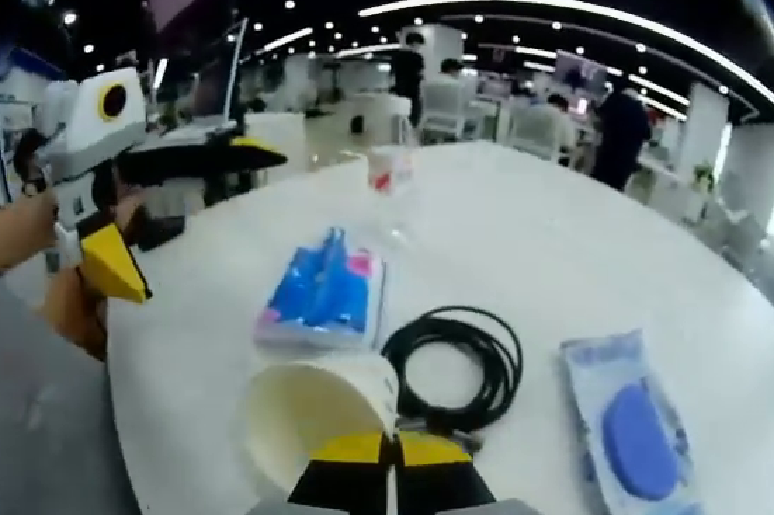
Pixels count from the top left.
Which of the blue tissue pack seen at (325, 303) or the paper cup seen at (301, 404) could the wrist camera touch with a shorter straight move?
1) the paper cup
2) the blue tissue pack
1) the paper cup
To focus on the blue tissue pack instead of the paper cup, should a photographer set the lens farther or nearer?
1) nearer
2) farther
2) farther
